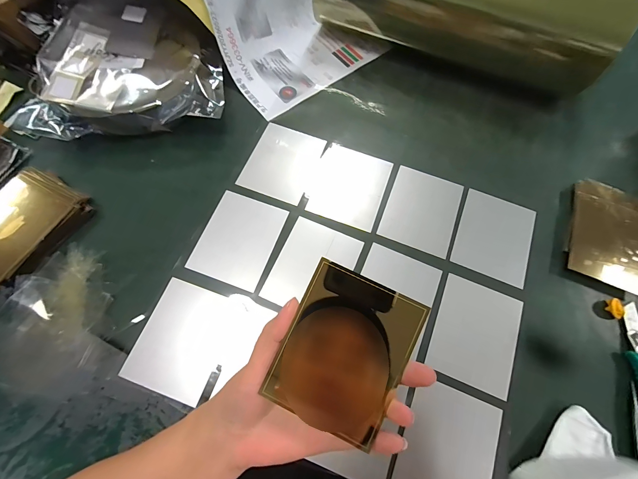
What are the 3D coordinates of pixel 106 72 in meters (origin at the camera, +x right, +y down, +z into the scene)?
(-0.249, -0.196, 0.349)

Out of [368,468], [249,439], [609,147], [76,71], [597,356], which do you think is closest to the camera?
[249,439]

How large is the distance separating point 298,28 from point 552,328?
501 millimetres

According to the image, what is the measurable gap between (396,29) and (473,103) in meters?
0.157

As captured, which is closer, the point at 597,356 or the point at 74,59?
the point at 597,356

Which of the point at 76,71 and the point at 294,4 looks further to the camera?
the point at 294,4

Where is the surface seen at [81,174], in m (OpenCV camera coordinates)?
(-0.273, -0.074, 0.343)

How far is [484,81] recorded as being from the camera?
0.426 m

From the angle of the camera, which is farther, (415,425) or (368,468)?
(415,425)

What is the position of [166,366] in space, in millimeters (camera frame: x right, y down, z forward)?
(-151, 126, 296)

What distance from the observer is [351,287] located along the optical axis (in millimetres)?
410

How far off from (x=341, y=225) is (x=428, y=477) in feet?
0.851

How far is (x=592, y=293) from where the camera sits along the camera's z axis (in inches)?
12.42

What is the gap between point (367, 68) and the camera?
0.427 metres

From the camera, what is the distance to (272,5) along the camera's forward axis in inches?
16.22

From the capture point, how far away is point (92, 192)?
0.339 meters

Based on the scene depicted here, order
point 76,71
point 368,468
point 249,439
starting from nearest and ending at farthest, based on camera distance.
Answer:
1. point 249,439
2. point 368,468
3. point 76,71

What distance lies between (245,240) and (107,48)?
289 mm

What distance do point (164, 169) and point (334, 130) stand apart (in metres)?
0.216

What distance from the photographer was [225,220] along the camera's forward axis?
0.347 meters

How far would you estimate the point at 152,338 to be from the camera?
0.294 m

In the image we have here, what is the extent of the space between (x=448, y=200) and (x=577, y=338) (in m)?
0.188

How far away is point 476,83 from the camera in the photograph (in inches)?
16.67
